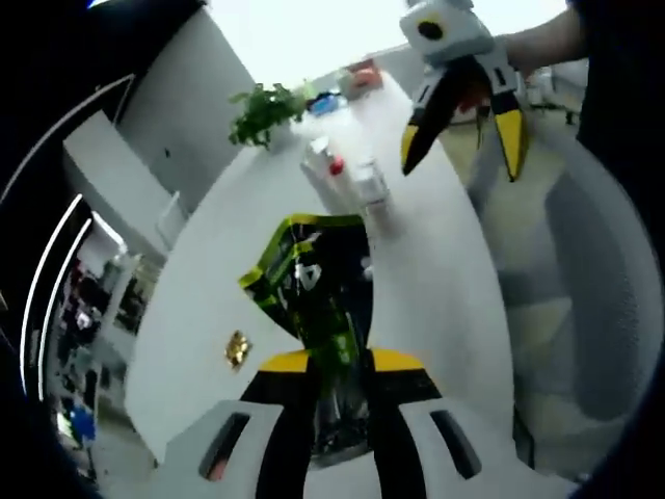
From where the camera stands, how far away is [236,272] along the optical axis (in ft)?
1.600

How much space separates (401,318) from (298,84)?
251.4cm

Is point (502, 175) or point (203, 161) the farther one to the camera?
point (203, 161)

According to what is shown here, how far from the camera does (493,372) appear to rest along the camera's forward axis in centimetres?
17.2

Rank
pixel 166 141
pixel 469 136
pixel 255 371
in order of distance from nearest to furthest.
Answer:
pixel 255 371 → pixel 469 136 → pixel 166 141

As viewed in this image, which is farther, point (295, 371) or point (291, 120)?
point (291, 120)

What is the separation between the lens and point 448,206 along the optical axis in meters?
0.332

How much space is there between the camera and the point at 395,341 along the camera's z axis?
0.252 m

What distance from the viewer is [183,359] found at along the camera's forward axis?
15.70 inches

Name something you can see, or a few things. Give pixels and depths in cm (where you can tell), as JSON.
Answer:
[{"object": "grey chair", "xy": [603, 292]}, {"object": "white table", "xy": [435, 300], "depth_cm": 25.8}, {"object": "potted plant", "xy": [265, 110], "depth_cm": 77.2}]

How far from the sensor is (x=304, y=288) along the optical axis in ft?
0.359

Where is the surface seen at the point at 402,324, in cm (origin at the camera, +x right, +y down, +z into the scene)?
(8.2, 9.6, 26.1)

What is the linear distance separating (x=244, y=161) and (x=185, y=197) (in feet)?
9.213

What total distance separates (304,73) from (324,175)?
7.712 feet

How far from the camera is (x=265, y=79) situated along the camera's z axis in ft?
5.908

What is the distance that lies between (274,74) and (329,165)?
7.832 feet

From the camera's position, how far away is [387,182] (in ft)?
1.426

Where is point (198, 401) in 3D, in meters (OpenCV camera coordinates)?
(-0.287, 0.317, 0.306)
